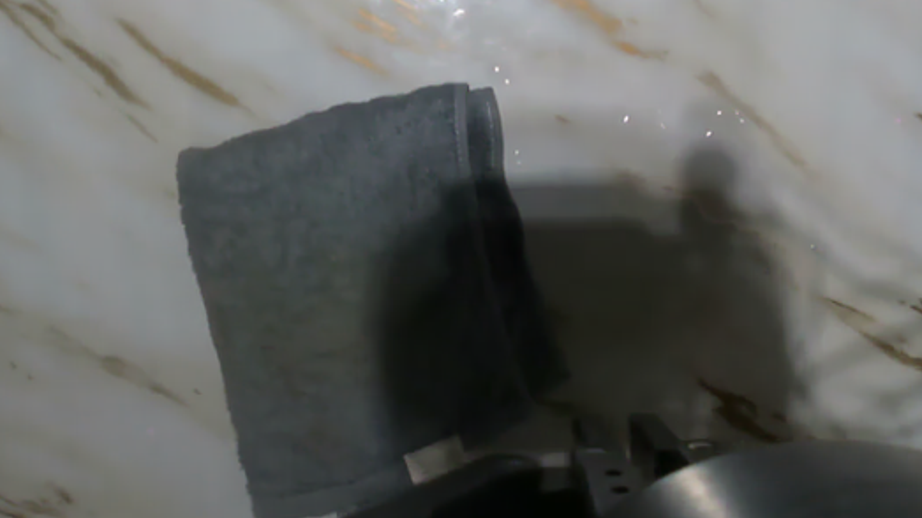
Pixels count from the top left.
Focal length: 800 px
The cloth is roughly 16 centimeters across.
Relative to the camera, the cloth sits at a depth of 38 centimeters.
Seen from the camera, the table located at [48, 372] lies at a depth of 43 centimeters.
